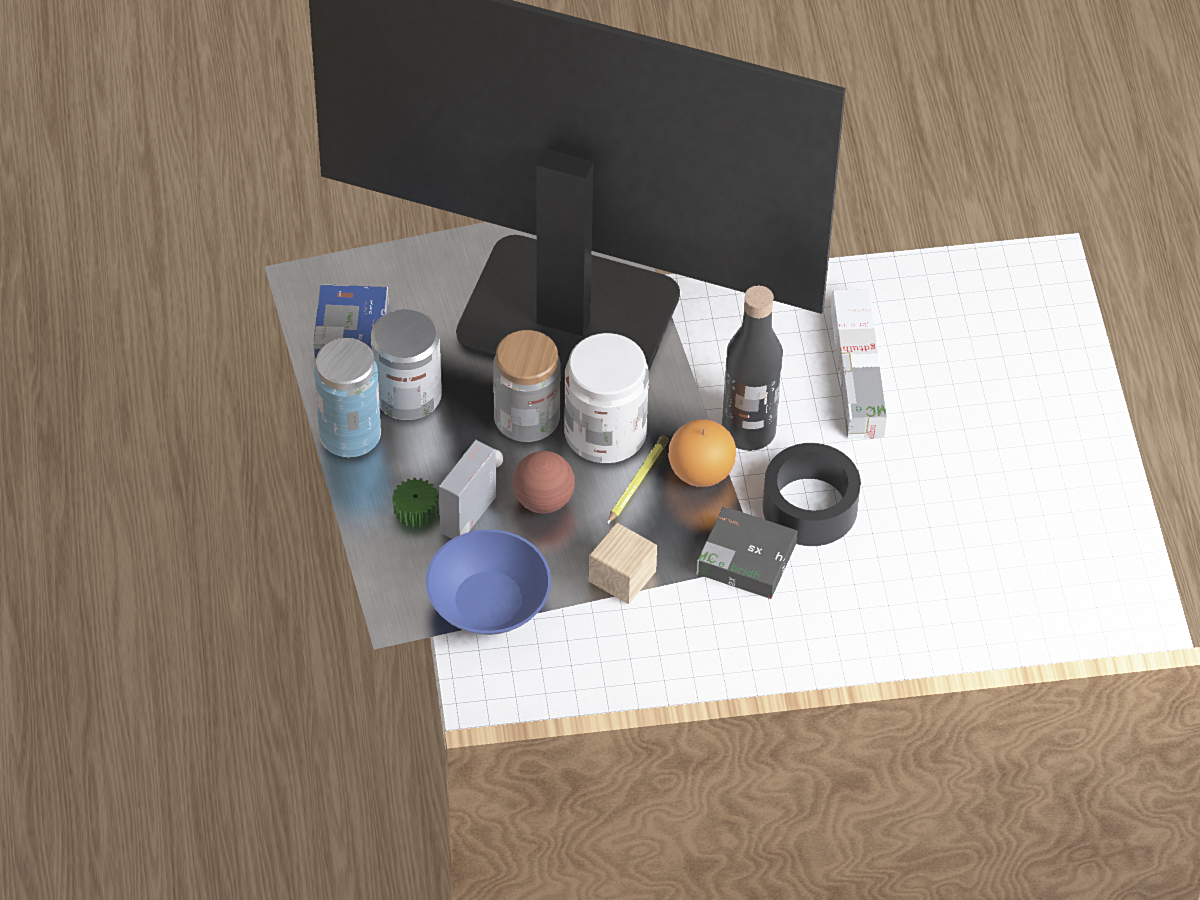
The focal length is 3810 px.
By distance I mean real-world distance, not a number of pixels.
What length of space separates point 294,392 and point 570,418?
1246mm

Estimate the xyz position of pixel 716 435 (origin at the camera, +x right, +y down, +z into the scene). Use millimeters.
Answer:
(125, -16, 4069)

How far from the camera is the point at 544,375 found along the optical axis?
4.05 metres

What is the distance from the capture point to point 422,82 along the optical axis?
13.146ft

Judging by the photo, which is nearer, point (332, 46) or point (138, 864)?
point (332, 46)

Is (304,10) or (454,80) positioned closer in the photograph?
(454,80)

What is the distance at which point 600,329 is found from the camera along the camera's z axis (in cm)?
422.3

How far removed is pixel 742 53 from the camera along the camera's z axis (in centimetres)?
565.7

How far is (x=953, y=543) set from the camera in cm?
407.1

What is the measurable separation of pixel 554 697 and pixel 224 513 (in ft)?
4.26

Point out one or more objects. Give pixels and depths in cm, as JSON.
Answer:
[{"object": "box", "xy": [746, 552], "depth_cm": 402.6}]

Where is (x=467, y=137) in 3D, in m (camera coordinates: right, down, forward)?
(-0.141, -0.333, 4.054)

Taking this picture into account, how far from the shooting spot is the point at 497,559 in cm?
403.4

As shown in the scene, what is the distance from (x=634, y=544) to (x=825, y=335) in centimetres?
39.0

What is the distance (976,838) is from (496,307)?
80.8 cm

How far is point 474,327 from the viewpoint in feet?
13.85

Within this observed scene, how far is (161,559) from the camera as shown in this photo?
510.4 centimetres

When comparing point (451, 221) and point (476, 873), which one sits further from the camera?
point (451, 221)
